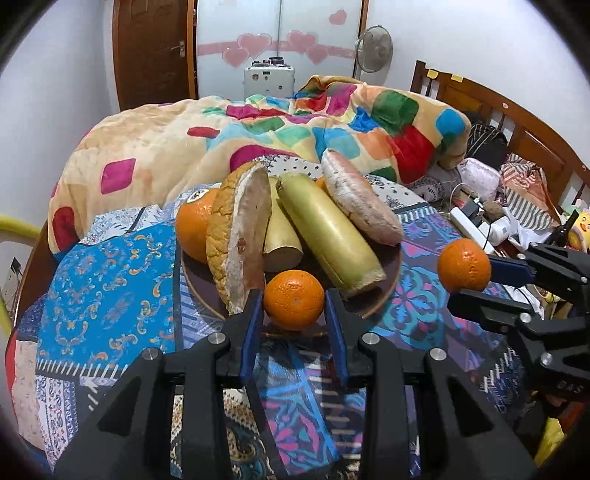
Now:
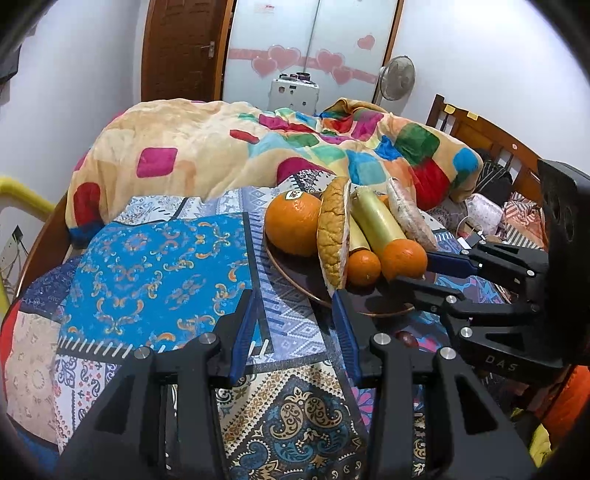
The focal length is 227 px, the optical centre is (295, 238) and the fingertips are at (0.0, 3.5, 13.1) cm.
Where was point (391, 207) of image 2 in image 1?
[327, 185]
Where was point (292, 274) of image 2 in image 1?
[204, 286]
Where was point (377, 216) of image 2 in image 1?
[305, 201]
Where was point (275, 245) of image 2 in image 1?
[188, 254]
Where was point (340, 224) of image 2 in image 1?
[226, 227]
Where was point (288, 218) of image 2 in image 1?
[188, 224]
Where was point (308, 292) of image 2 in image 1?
[211, 307]
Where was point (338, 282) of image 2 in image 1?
[227, 301]
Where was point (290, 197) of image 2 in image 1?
[189, 199]
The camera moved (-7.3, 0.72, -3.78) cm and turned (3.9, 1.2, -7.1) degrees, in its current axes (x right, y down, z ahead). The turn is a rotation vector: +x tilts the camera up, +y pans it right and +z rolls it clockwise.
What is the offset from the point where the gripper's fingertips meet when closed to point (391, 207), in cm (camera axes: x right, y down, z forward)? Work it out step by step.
Match in image 1: (327, 185)
Lens distortion: too large to triangulate
Depth ≈ 21.8 cm
Right of the camera ≈ 9.9 cm
Down from the camera ≈ -3.2 cm
From the fingertips = (right, down, depth) − fingertips = (9.9, -3.2, 21.8) − (0.0, 3.5, 13.1) = (9.9, -6.7, 8.7) cm
Would closing now pinch that exact spot? no
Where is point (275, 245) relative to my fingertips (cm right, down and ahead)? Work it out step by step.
Match in image 1: (188, 254)
Lens distortion: too large to triangulate
Depth ≈ 20.1 cm
Right of the camera = (x − centre x) × depth / focal length = (275 − 295) × 20.1 / 227 = -1.8 cm
Down from the camera = (y − centre y) × depth / focal length = (245 − 238) × 20.1 / 227 = 0.6 cm
From the fingertips = (right, down, depth) − fingertips = (-1.8, 0.6, 20.1) − (0.0, 3.5, 13.1) = (-1.8, -2.9, 7.0) cm
Would closing now pinch that exact spot? no
